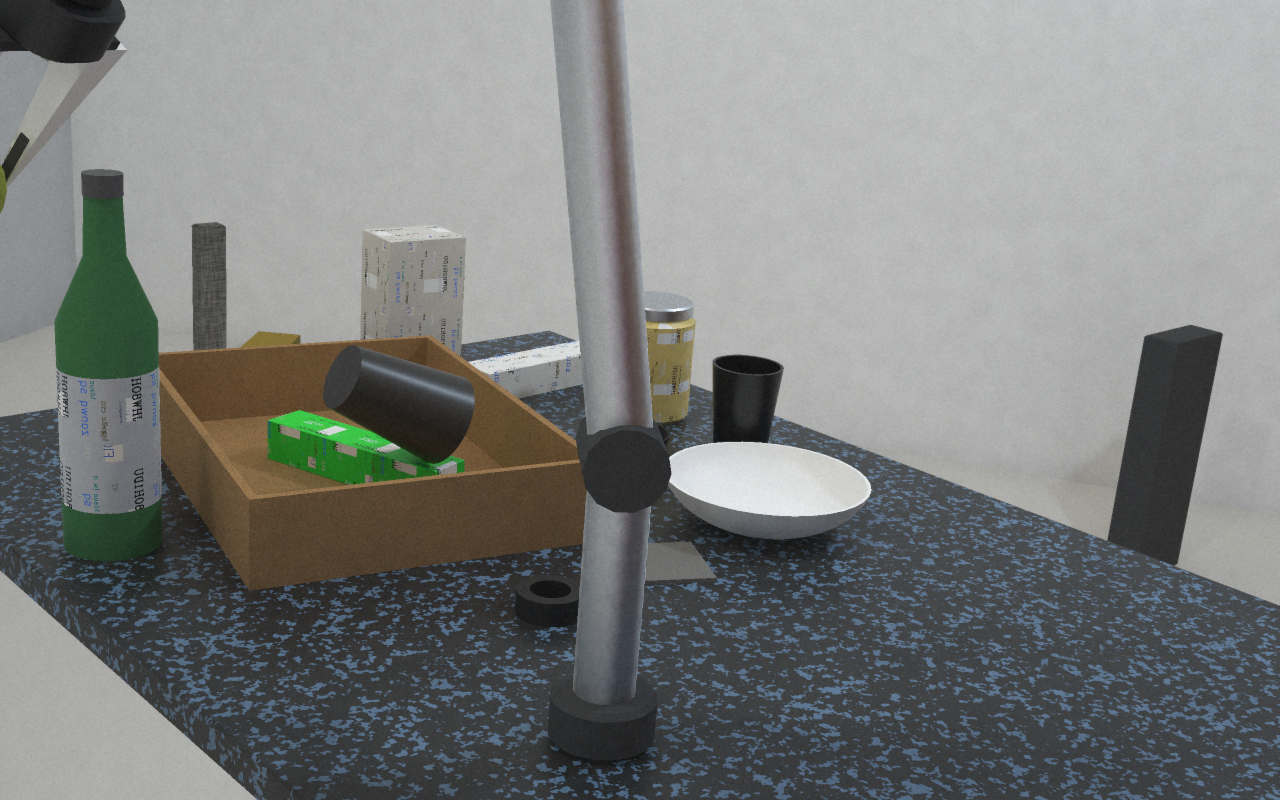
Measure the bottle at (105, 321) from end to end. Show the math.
Physical span ≈ 30.6 cm
Endpoints: (100, 169), (115, 560)
Span in pixels = √((115 − 100)² + (560 − 169)²) = 391 px
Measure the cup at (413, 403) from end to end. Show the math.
Physical span ≈ 12.8 cm
Endpoints: (332, 363), (467, 430)
Span in pixels = √((467 − 332)² + (430 − 363)²) = 151 px
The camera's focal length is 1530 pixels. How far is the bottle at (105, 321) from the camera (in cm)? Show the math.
Distance from the camera = focal length × physical span ÷ span in pixels = 1530 × 30.6 ÷ 391 = 119.7 cm
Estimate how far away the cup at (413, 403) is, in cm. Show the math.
Distance from the camera = focal length × physical span ÷ span in pixels = 1530 × 12.8 ÷ 151 = 129.7 cm
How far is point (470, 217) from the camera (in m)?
4.55
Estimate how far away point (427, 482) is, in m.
1.22
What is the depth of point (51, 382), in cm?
438.0
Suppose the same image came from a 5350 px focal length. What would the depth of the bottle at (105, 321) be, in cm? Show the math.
Distance from the camera = focal length × physical span ÷ span in pixels = 5350 × 30.6 ÷ 391 = 418.7 cm
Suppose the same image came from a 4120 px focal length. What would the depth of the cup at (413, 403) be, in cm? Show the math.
Distance from the camera = focal length × physical span ÷ span in pixels = 4120 × 12.8 ÷ 151 = 349.2 cm
